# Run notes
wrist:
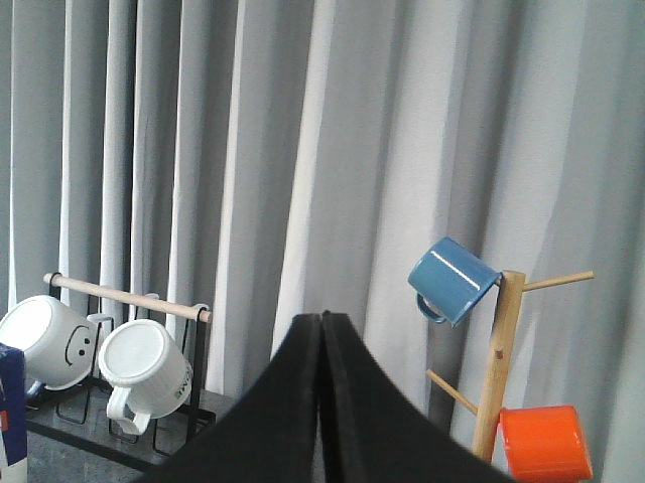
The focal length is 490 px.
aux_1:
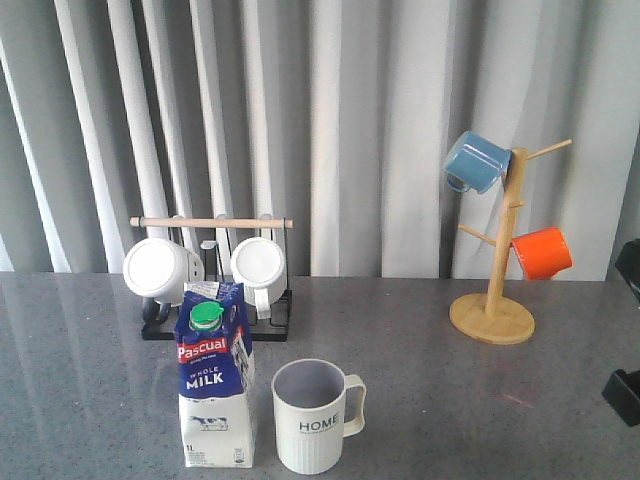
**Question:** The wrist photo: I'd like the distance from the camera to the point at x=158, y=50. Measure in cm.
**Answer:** Somewhere near 72.6 cm.

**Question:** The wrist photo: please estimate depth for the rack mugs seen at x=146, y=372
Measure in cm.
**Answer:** It's roughly 52.3 cm from the lens.

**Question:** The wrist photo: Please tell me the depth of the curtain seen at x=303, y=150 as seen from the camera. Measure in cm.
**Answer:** 66.1 cm from the camera.

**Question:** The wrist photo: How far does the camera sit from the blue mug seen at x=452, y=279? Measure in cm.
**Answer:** 48.8 cm or so.

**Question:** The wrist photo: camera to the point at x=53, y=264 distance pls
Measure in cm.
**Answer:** 88.0 cm.

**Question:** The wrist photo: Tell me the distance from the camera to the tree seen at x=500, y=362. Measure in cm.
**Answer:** It's roughly 49.0 cm from the lens.

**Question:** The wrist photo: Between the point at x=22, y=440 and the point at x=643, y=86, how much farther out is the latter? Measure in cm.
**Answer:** Close to 12.2 cm.

